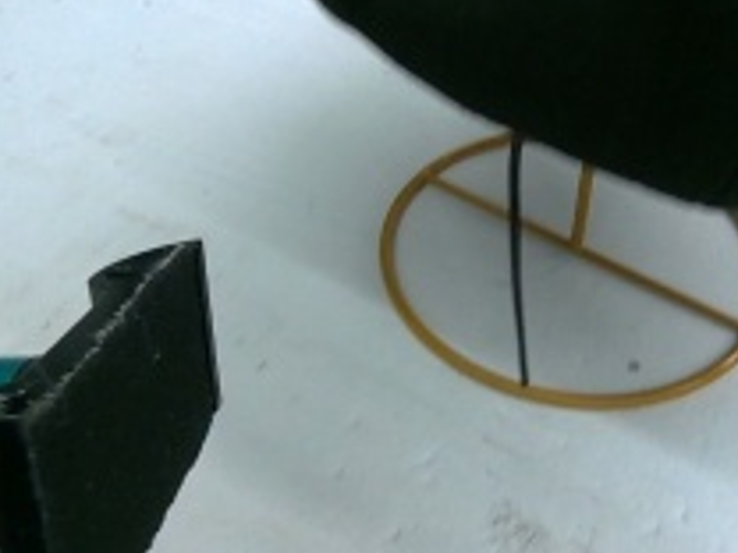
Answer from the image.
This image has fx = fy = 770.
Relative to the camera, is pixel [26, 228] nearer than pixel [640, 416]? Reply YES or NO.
NO

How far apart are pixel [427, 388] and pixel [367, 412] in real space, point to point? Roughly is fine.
About 23 mm

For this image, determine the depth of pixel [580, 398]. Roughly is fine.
About 260 mm

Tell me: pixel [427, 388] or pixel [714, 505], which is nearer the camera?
Pixel [714, 505]

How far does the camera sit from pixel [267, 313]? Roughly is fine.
About 299 mm

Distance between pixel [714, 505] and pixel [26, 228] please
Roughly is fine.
About 291 mm

